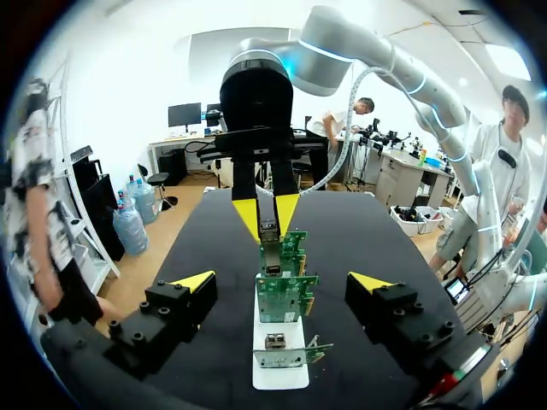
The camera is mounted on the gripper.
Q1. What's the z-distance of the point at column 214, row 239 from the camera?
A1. I'd estimate 43.1 centimetres.

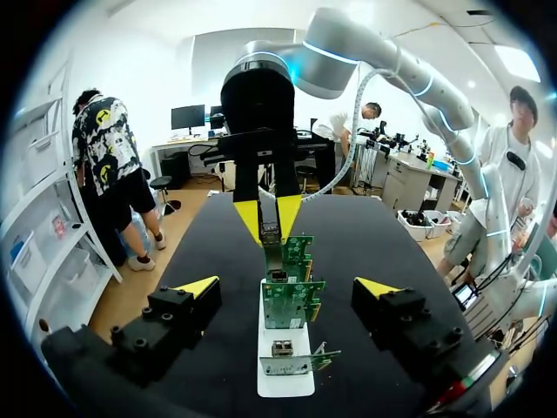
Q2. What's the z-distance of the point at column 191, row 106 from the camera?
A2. I'd estimate 219.4 centimetres.

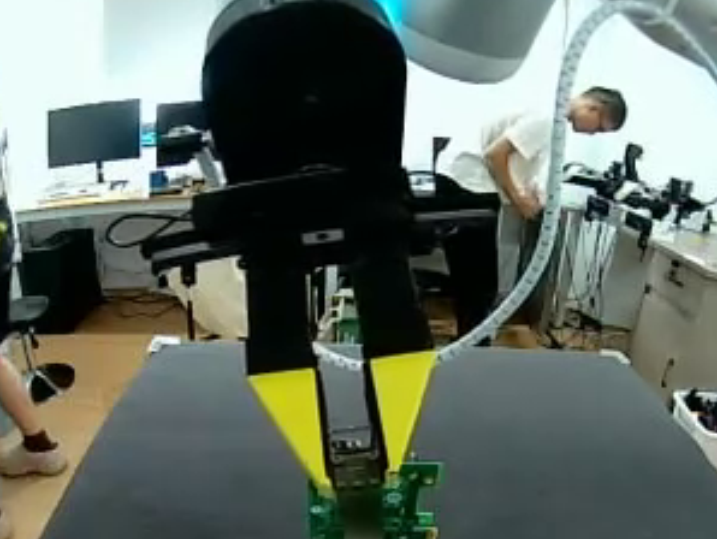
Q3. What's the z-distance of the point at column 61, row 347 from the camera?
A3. I'd estimate 232.4 centimetres.

